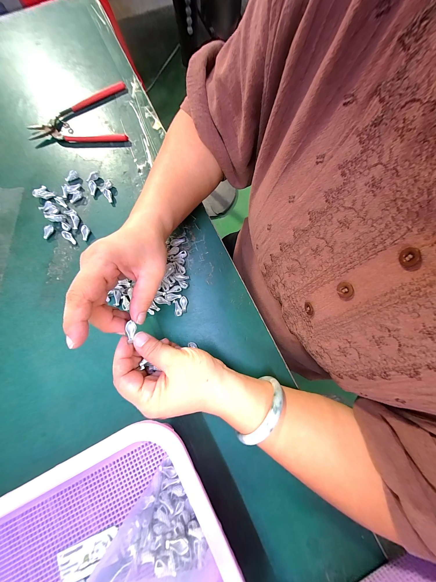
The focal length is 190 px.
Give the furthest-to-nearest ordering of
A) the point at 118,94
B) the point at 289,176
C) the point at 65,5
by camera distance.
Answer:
the point at 65,5 > the point at 118,94 > the point at 289,176

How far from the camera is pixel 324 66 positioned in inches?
5.05

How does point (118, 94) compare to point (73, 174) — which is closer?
point (73, 174)

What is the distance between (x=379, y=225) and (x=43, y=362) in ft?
1.267

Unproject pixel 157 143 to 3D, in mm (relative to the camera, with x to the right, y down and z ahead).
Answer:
(-98, -239, 313)

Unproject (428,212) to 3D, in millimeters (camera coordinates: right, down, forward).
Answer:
(127, -48, 117)

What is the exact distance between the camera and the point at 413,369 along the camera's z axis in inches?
5.15

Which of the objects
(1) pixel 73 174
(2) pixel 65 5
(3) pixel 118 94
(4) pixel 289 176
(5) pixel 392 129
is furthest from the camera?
(2) pixel 65 5

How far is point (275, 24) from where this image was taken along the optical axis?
13.9 cm

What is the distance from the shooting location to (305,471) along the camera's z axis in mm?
176

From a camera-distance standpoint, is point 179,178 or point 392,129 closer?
point 392,129

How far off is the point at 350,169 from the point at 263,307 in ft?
0.640

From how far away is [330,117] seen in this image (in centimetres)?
14.0

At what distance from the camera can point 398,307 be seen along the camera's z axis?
0.429ft

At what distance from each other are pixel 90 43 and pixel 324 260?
0.554 metres

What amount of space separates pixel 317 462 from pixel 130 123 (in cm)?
50.9

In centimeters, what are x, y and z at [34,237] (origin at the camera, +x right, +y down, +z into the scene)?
(-26.7, -7.8, 28.1)

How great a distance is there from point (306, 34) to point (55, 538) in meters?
0.518

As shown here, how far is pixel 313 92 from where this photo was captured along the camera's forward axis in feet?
0.450

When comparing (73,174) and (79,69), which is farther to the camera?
(79,69)

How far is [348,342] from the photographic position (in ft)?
0.531

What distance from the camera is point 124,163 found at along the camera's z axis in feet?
0.992

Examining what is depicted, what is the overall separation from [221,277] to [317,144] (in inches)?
6.69
